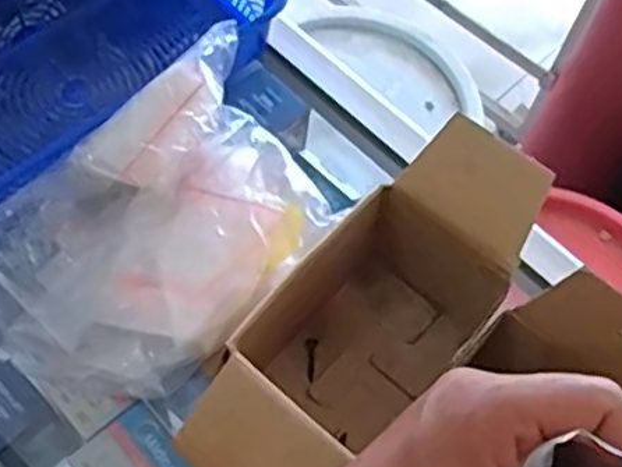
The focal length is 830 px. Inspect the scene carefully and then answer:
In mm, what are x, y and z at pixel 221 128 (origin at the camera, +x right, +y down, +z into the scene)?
(-52, -60, 481)

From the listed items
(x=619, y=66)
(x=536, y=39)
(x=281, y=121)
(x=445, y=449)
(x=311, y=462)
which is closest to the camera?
(x=445, y=449)

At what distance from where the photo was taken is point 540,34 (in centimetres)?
220.1

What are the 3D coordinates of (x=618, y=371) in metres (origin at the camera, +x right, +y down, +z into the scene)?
(0.135, 0.061, 0.369)

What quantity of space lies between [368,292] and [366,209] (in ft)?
0.252

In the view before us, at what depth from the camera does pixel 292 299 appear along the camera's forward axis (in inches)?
16.64

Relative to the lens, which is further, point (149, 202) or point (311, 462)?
point (149, 202)

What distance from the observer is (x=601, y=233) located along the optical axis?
938mm

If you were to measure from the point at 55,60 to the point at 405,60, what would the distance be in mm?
582

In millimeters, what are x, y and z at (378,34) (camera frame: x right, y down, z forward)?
(85, -251, 1057)

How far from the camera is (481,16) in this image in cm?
221.4

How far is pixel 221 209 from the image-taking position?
17.94 inches

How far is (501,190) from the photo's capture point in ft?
1.334

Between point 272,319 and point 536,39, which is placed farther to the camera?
point 536,39

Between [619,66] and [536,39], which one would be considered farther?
[536,39]

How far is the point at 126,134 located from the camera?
1.492 ft

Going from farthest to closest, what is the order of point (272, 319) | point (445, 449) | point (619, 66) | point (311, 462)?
point (619, 66) → point (272, 319) → point (311, 462) → point (445, 449)

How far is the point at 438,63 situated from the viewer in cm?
106.5

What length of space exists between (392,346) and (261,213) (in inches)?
4.05

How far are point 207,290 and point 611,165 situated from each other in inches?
48.11

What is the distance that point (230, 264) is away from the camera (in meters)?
0.445

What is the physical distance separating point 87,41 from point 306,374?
296 millimetres

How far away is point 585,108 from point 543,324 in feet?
3.854
